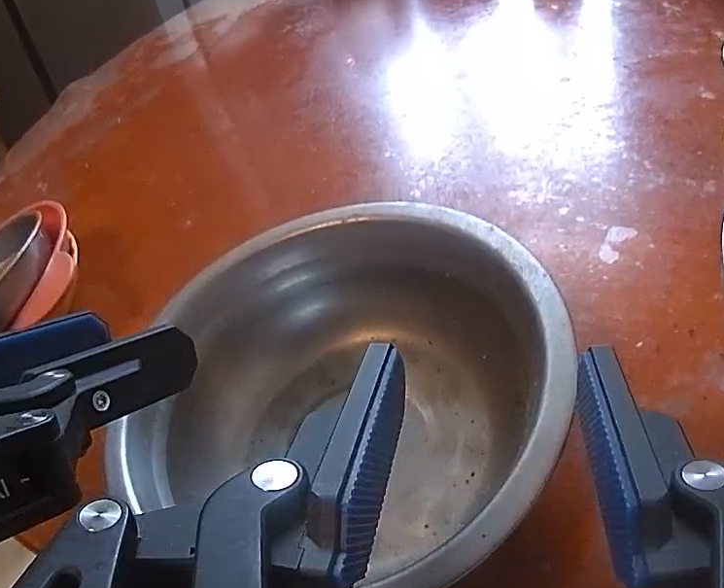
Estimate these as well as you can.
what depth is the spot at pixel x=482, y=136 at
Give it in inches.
12.1

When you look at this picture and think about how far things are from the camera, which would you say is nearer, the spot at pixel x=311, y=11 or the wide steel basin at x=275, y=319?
wide steel basin at x=275, y=319

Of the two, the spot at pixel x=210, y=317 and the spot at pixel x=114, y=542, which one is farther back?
spot at pixel x=210, y=317

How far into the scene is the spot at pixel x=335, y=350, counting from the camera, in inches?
9.0

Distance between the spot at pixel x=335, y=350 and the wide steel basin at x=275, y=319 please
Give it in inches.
1.0

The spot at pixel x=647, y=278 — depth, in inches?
8.1

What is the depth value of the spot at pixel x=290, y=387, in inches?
8.9

